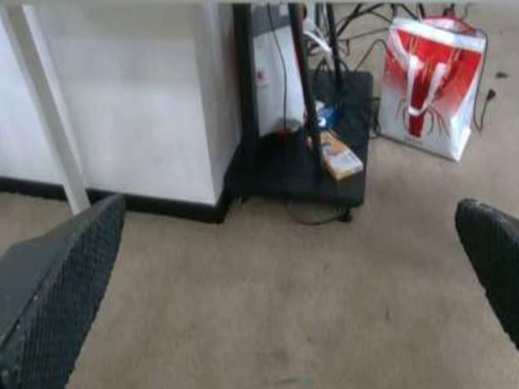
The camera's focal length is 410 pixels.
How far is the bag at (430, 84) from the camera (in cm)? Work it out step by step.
Real size ≈ 27.3 cm
Edges: (384, 76), (476, 93)
Size in the image = sqrt((476 - 384)^2 + (93 - 76)^2) = 94 px
Depth = focal length * real size / size in the image = 410 * 27.3 / 94 = 119.1 cm
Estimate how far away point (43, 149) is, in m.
1.252
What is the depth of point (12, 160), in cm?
131.2
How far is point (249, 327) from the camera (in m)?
0.927
